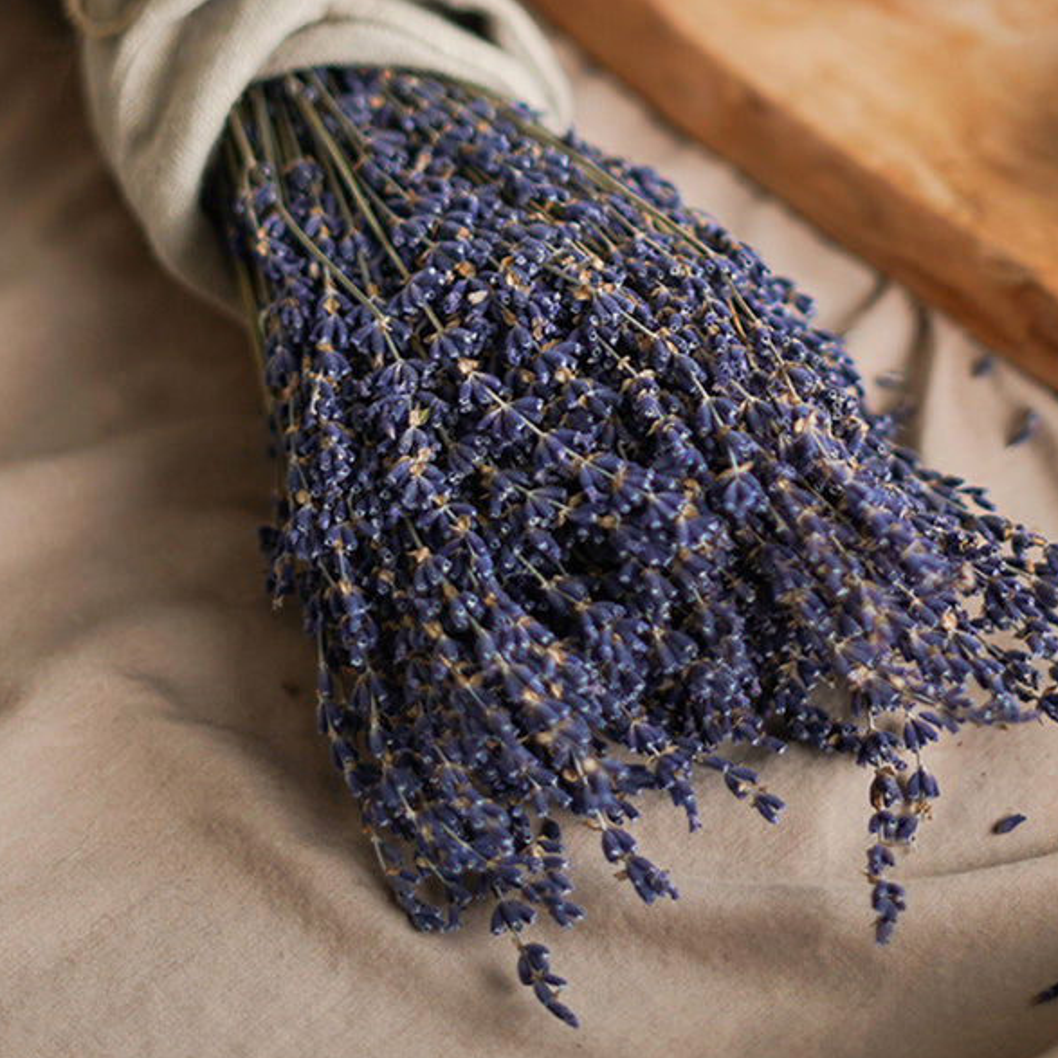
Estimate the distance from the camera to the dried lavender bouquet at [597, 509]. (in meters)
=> 0.385 m.
